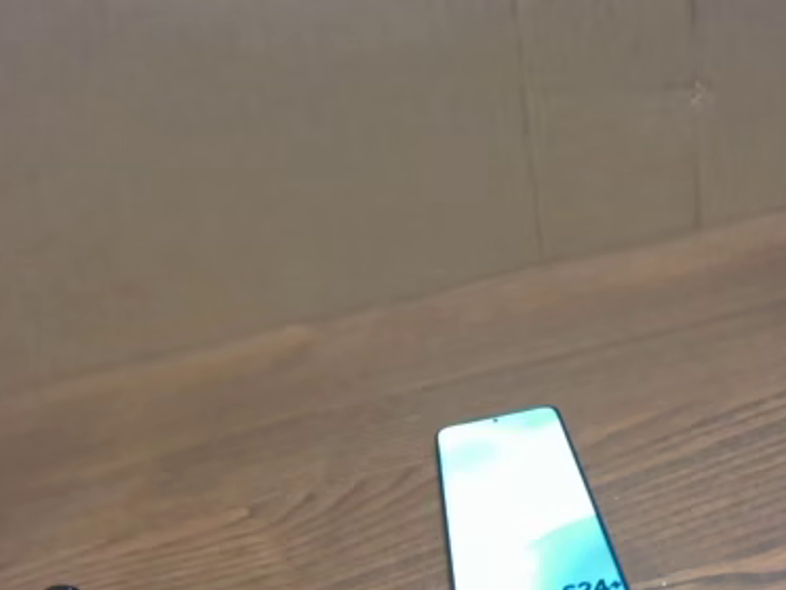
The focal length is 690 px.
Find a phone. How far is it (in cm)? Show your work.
Location: (536, 572)
Edges: (446, 539), (598, 511)
Size in the image = √((598 − 446)² + (539 − 511)²) = 155 px
True size ≈ 7.5 cm
Distance from the camera = focal length × true size ÷ size in the image = 690 × 7.5 ÷ 155 = 33.4 cm
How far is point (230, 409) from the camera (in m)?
0.517
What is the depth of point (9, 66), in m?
0.519
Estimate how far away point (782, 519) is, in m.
0.316
